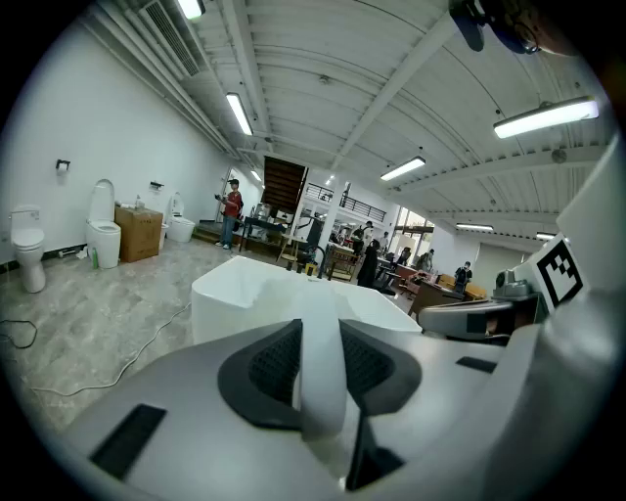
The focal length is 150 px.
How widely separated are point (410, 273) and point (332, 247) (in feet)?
8.677

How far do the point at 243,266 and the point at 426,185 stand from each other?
12.073 feet

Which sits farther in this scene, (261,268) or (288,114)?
(288,114)

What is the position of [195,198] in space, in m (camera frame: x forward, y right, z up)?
(3.099, -3.054, 1.319)

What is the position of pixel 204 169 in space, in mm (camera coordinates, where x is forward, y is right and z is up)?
(3064, -2832, 2075)

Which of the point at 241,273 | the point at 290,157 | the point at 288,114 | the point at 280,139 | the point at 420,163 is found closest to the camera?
the point at 241,273

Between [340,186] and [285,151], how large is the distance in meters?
1.779

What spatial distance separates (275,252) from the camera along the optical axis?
380.8cm

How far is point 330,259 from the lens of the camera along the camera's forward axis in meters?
3.727

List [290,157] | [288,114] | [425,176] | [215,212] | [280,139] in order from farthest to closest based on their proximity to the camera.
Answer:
1. [215,212]
2. [290,157]
3. [280,139]
4. [425,176]
5. [288,114]

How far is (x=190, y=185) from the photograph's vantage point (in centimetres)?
276.2

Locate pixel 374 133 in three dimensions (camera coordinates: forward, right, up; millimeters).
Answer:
(2018, 1023, 1959)

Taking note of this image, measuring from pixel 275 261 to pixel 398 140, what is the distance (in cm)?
343.8

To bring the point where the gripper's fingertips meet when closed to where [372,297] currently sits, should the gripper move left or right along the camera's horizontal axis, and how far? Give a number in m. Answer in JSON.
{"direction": "right", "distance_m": 0.566}

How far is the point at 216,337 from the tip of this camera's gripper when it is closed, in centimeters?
82.8

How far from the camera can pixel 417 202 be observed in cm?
392.4

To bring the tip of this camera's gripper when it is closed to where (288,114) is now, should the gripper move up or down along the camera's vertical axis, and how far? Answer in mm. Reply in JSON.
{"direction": "up", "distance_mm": 2476}

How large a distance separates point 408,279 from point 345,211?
2.963 meters

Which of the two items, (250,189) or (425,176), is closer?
(425,176)

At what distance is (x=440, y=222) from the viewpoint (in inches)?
165.54

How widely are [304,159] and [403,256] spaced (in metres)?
4.277

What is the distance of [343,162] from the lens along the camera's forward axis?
134.92 inches

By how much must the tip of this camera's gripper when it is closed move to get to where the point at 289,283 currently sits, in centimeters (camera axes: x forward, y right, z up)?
(112.4, -21.8, -23.9)

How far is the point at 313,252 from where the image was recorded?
400.5 centimetres

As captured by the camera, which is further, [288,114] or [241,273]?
[288,114]

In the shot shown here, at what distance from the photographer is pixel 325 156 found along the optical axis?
3355 mm

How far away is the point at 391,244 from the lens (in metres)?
5.110
